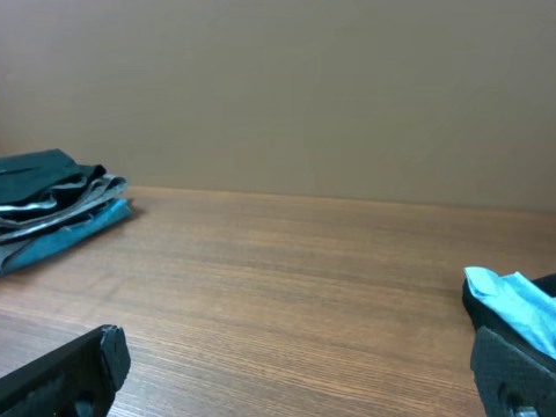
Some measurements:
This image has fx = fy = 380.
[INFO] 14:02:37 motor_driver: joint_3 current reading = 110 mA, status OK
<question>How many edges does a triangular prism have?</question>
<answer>Nine edges</answer>
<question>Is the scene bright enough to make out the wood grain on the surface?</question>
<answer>Yes, the lighting is soft but the grain is clearly visible.</answer>
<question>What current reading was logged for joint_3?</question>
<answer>The logged current for joint_3 was 110 mA.</answer>
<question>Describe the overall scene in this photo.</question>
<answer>A brown wood-grain surface stretches back to a plain greyish-beige wall. Dark and blue folded fabric sits at the left, and black and light blue fabric is partly visible at the right. Two dark gripper fingers reach in from the lower corners.</answer>
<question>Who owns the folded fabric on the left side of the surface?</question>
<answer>The photo can't tell us.</answer>
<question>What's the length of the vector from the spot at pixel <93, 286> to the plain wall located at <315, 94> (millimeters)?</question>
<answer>409 mm</answer>
